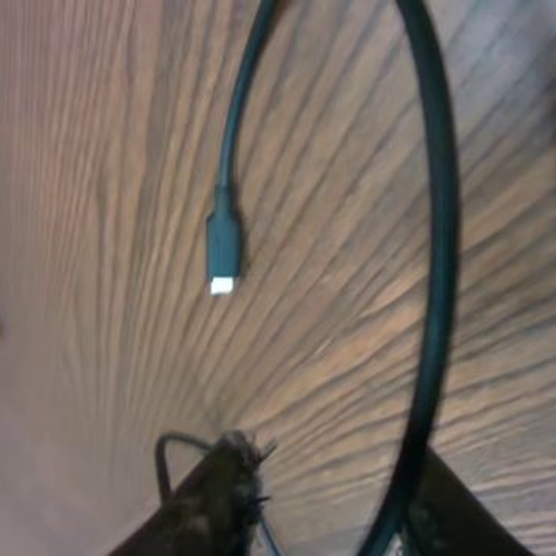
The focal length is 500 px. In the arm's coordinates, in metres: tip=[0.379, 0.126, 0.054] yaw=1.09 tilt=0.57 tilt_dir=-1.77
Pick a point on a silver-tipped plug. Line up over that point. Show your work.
Silver-tipped plug: pixel (223, 254)
Where the gripper would land: (455, 293)
Offset right in the image ≈ -0.082 m
Offset up in the image ≈ -0.010 m, ignoring height (the point only appears above the landing spot because of the viewpoint)
Image right, in the arm's axes = (cos(yaw), sin(yaw)) = (cos(1.09), sin(1.09)) = (0.462, 0.887)
Image up, in the arm's axes = (-sin(yaw), cos(yaw)) = (-0.887, 0.462)
Move = offset right * image right + offset up * image up = -0.082 * (0.462, 0.887) + (-0.010) * (-0.887, 0.462) = (-0.029, -0.077) m
Target = tip + move = (0.379, 0.126) + (-0.029, -0.077) = (0.350, 0.049) m
Distance to move = sqrt((-0.029)^2 + (-0.077)^2) = 0.082 m
Already lined up (within 0.02 m)? 0.082 >= 0.02, so no
